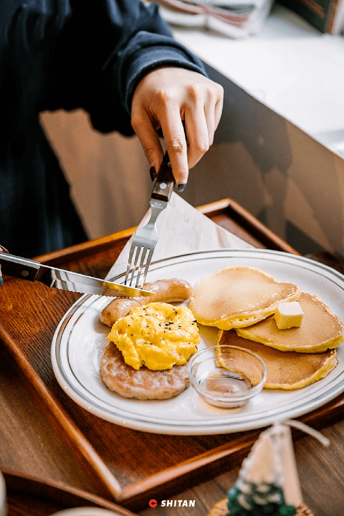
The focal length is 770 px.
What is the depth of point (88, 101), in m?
1.017
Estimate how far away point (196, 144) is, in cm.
78.8
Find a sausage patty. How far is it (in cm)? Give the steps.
Pixel: (140, 378)
Edges: (100, 368), (185, 388)
Size in pixels = sqrt((185 - 100)^2 + (388 - 368)^2) = 87 px
Physical size: about 7.2 cm
Distance = focal length * physical size / size in pixels = 770 * 7.2 / 87 = 63.7 cm
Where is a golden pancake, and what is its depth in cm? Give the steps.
Pixel: (286, 363)
Edges: (218, 343), (326, 374)
Size in pixels = sqrt((326 - 218)^2 + (374 - 343)^2) = 112 px
Physical size: about 9.5 cm
Distance = focal length * physical size / size in pixels = 770 * 9.5 / 112 = 65.3 cm
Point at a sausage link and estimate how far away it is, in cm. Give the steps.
Pixel: (158, 296)
Edges: (100, 316), (189, 284)
Size in pixels = sqrt((189 - 100)^2 + (316 - 284)^2) = 95 px
Physical size: about 8.9 cm
Distance = focal length * physical size / size in pixels = 770 * 8.9 / 95 = 72.1 cm
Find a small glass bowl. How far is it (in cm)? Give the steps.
Pixel: (227, 375)
Edges: (188, 372), (266, 378)
Size in pixels = sqrt((266 - 188)^2 + (378 - 372)^2) = 78 px
Physical size: about 6.5 cm
Distance = focal length * physical size / size in pixels = 770 * 6.5 / 78 = 64.2 cm
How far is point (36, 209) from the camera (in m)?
1.013
